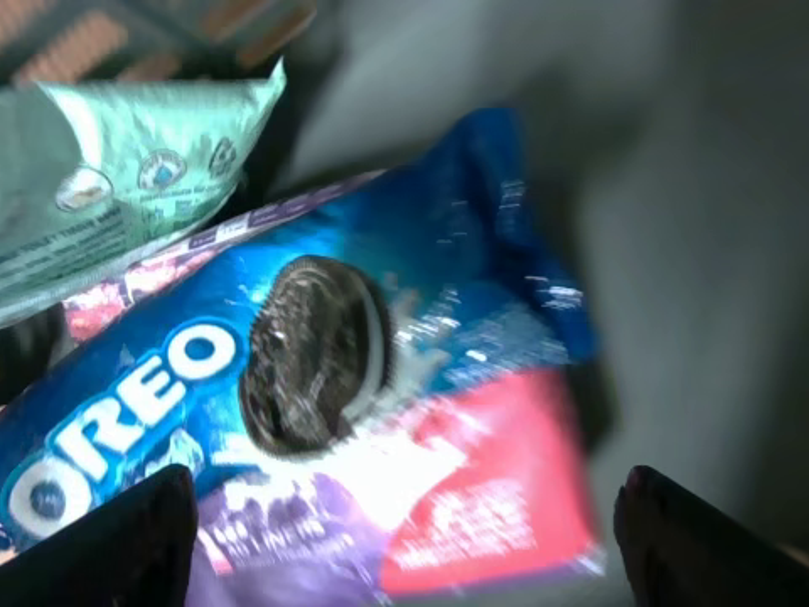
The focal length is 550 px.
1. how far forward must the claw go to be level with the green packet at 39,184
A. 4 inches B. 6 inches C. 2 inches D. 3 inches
C
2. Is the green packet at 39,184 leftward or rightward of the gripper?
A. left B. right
A
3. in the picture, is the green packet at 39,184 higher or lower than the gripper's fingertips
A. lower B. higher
B
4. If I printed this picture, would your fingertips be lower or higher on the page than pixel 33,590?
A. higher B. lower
A
